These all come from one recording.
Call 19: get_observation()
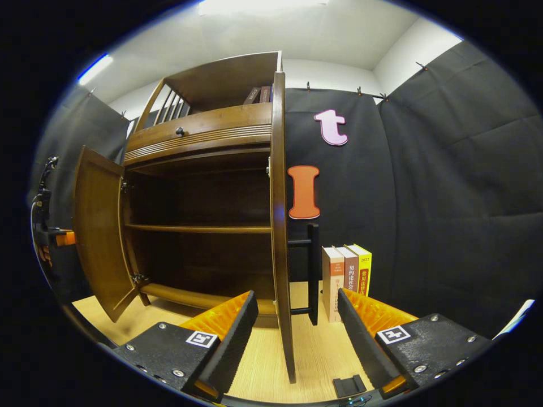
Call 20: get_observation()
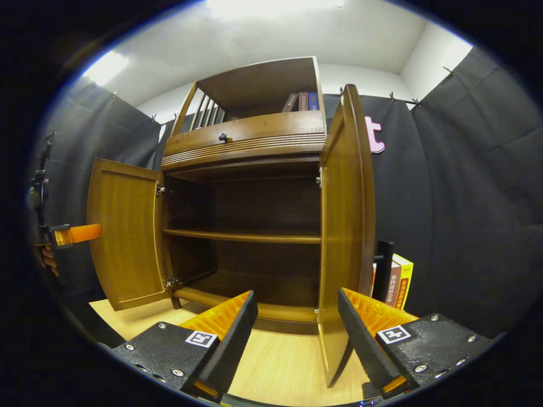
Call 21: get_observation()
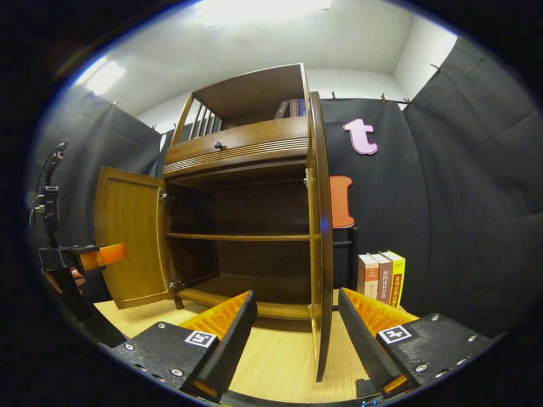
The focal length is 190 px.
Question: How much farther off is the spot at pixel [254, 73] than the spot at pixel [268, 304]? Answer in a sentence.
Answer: Along the depth axis, the spot at pixel [254, 73] lies beyond the spot at pixel [268, 304] by 0.082m.

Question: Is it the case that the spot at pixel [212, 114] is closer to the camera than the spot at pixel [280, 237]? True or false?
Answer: false

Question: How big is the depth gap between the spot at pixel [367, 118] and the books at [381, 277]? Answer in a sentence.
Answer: Taking the books at [381, 277] as the reference, the spot at pixel [367, 118] is farther away by 0.533m.

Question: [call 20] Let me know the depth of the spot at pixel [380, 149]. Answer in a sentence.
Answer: The spot at pixel [380, 149] lies at roughly 0.861m from the camera.

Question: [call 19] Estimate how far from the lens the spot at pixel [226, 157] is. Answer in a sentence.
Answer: By my estimate, the spot at pixel [226, 157] is 0.498m from the camera.

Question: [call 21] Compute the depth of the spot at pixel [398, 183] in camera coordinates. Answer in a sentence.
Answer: The z-distance from the camera to the spot at pixel [398, 183] is 0.834m.

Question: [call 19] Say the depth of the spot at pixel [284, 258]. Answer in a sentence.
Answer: The spot at pixel [284, 258] appears at a camera distance of 0.143m.

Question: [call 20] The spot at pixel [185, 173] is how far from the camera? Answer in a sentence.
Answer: From where the picture was taken, the spot at pixel [185, 173] is about 0.604m away.

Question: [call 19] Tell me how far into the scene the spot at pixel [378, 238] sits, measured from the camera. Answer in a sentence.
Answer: The spot at pixel [378, 238] lies at roughly 0.873m from the camera.

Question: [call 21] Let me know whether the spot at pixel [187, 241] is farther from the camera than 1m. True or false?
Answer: false

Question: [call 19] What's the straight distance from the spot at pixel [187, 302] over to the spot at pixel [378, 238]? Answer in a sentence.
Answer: The 3D distance between the spot at pixel [187, 302] and the spot at pixel [378, 238] comes to 0.985m.

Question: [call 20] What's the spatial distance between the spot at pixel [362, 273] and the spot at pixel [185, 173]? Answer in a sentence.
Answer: distance from the spot at pixel [362, 273] to the spot at pixel [185, 173] is roughly 0.648m

